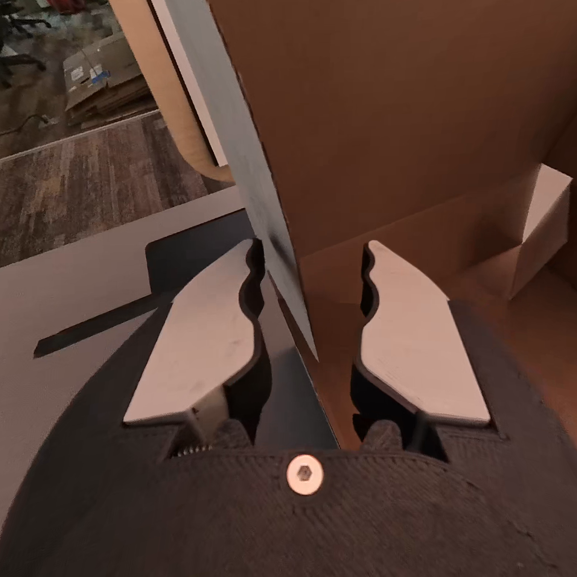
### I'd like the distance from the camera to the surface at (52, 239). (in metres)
About 1.670 metres from the camera.

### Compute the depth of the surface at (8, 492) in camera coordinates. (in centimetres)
It's 31.1 centimetres away.

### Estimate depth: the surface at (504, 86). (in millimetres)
Roughly 187 millimetres.

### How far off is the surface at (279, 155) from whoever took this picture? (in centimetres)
About 17.7 centimetres.

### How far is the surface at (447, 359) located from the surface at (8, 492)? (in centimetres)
Approximately 40.5 centimetres.

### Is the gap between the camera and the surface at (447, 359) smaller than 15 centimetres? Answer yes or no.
yes

